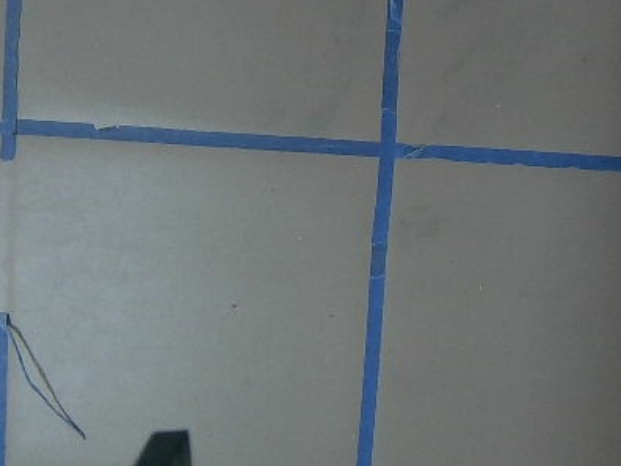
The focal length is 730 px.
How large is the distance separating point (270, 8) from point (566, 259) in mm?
256

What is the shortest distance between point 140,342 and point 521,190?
10.75 inches

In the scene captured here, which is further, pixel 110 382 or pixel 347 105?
pixel 110 382

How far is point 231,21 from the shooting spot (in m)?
0.467

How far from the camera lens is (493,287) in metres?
0.485

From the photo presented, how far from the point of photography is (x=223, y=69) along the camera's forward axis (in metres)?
0.472

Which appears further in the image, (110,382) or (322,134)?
(110,382)

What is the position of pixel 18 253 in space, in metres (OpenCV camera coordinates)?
(-0.193, 0.013, 0.496)

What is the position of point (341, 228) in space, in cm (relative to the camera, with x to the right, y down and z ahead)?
(2.0, -0.3, 48.4)

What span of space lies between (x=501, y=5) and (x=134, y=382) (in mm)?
348

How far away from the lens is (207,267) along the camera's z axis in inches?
19.36

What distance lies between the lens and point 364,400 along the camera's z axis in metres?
0.500

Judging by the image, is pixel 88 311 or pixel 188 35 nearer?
pixel 188 35

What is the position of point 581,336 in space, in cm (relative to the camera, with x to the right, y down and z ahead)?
(18.2, 7.0, 48.7)

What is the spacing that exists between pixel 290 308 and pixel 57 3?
249 millimetres

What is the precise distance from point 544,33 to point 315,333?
248mm

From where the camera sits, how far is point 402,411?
50.0cm

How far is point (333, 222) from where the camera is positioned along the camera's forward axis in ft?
1.585

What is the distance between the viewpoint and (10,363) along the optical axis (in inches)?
19.99

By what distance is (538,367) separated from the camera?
492mm

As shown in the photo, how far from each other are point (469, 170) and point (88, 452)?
31.9 cm
